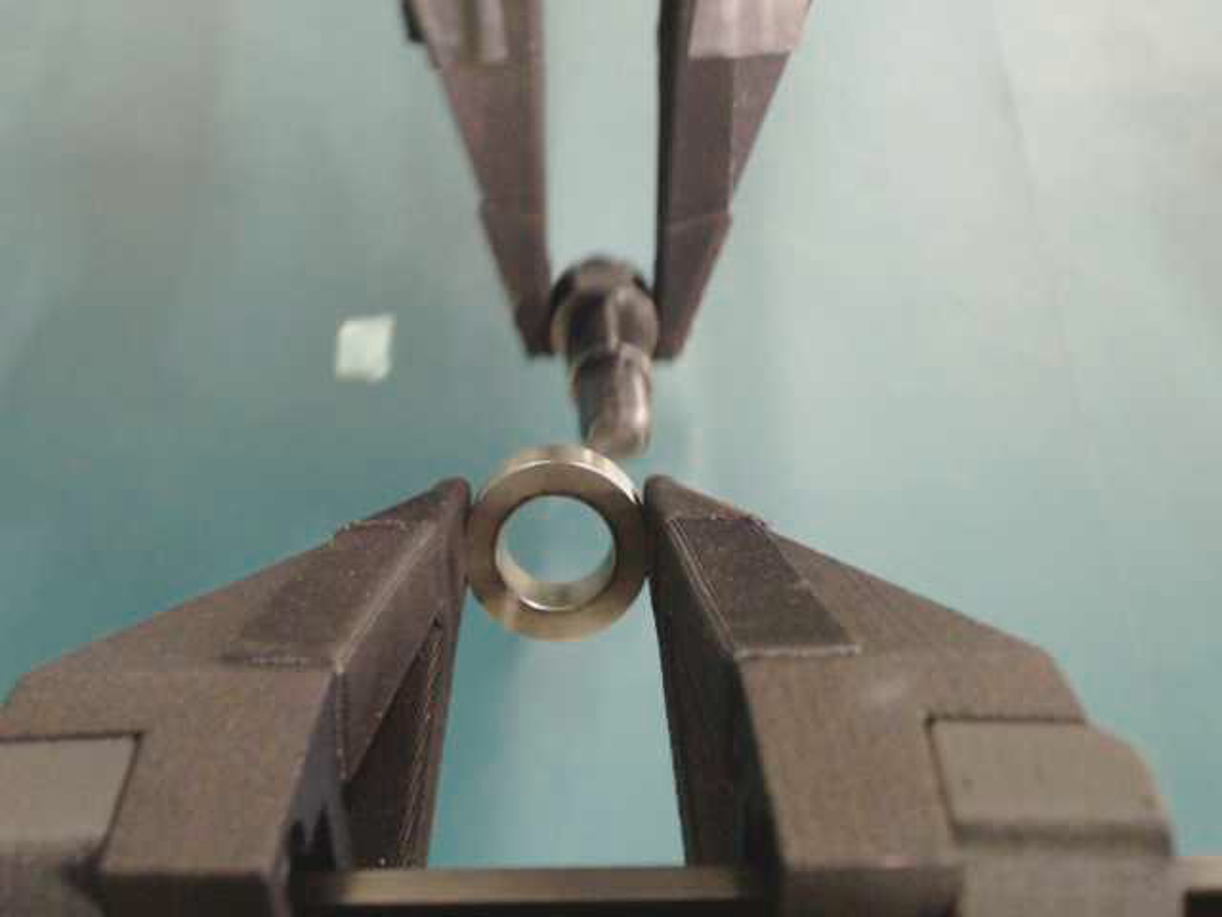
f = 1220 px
Query: Distance of the scrap located at (365, 344) from the lens?
Result: 292 mm
Query: What would you say the width of the scrap located at (365, 344) is?
Result: 14 mm
Query: Calculate the distance from the washer located at (558, 541) to the scrap located at (365, 344).
Result: 68 mm
Query: How far from the camera would you say the washer located at (558, 541) is?
Result: 274 mm
